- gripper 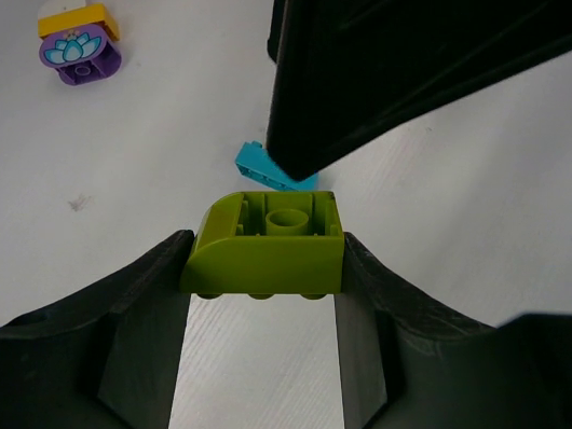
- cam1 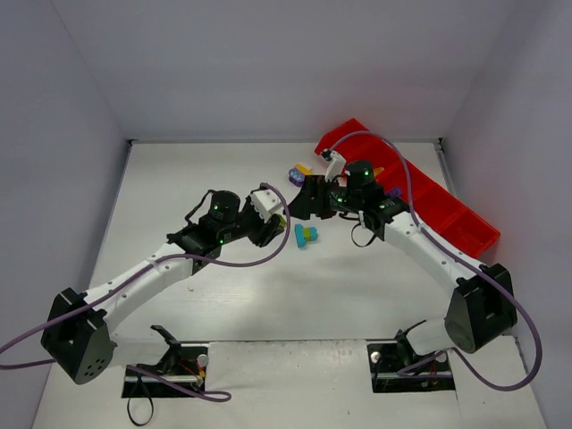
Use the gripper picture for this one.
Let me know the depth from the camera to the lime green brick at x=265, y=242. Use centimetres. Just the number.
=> 11.5
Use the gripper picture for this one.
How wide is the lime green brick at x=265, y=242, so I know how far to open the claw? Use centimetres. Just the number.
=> 4.2
